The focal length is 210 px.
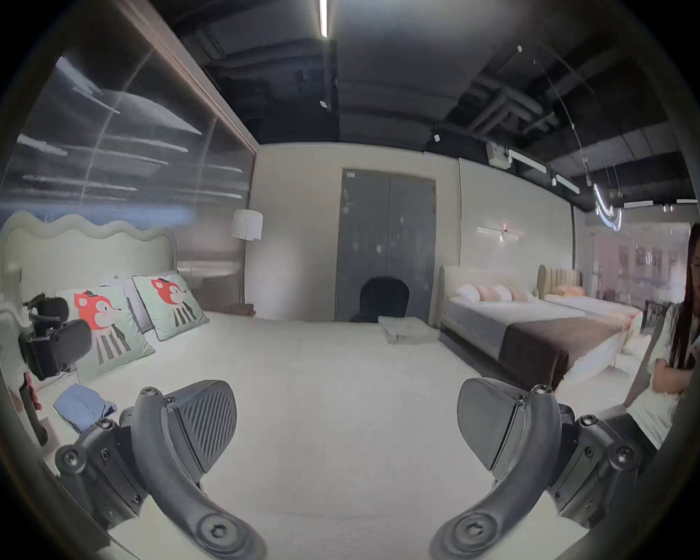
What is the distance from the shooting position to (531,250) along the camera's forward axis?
297.0 centimetres

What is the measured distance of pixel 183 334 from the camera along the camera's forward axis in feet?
2.907

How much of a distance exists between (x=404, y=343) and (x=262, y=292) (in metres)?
2.422

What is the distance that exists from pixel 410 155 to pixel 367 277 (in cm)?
203.5

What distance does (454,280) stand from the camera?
2.765 m

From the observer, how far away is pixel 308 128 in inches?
108.64

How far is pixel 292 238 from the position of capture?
285.7 centimetres

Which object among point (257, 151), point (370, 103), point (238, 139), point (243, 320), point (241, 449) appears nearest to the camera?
point (241, 449)

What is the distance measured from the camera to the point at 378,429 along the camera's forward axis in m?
0.449

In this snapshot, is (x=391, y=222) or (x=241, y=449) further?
(x=391, y=222)

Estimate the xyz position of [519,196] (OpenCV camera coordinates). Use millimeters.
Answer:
(3178, -1576, 2884)

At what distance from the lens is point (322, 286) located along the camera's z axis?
2931 millimetres

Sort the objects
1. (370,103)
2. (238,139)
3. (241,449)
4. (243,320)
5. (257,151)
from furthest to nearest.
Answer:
(257,151) → (238,139) → (370,103) → (243,320) → (241,449)

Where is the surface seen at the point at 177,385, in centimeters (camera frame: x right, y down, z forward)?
(-57.5, 35.1, 48.4)

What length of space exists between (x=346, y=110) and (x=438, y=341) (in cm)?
265.1

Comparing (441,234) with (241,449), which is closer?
(241,449)

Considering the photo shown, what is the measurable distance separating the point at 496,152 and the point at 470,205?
1248 mm

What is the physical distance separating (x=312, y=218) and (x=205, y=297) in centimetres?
174.8

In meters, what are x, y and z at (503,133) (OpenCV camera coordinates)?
(2.965, -2.838, 2.651)

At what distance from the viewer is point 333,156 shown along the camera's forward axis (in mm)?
2788

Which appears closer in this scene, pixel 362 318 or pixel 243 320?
pixel 243 320

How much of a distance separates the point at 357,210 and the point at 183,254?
2249 millimetres

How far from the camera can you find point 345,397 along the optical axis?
59.1 centimetres
